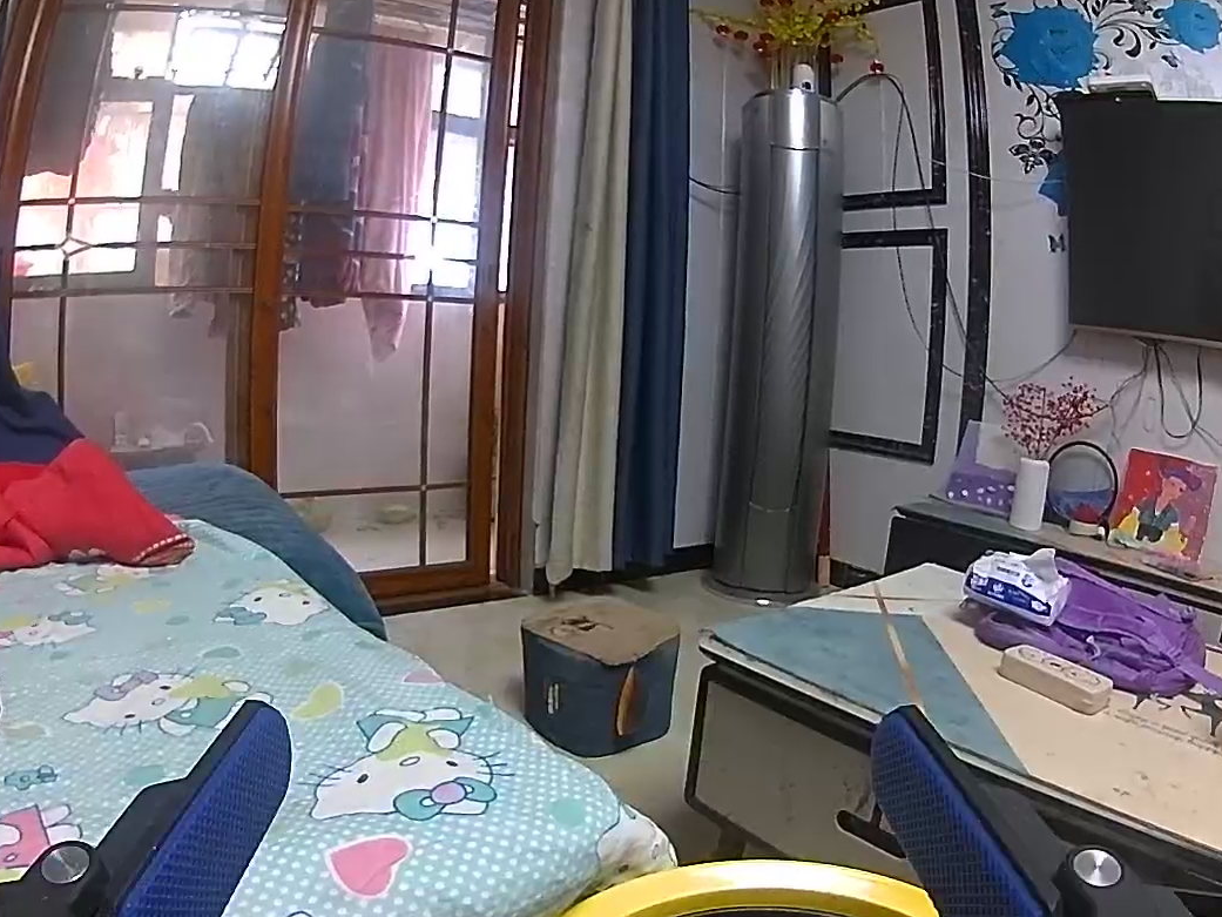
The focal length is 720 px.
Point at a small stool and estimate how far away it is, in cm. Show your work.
Position in the image: (600, 678)
Opposite edges: (522, 678), (675, 678)
Span in pixels = 675 - 522 = 153 px
Actual span: about 31.9 cm
Depth = focal length * actual span / span in pixels = 720 * 31.9 / 153 = 150.1 cm
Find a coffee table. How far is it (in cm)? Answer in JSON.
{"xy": [1163, 777], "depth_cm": 53.0}
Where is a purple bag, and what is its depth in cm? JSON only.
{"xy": [1122, 625], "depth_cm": 82.3}
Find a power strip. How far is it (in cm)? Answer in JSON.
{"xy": [1058, 678], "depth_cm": 73.2}
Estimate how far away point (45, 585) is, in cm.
54.1
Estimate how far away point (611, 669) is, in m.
1.36
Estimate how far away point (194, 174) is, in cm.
165.7
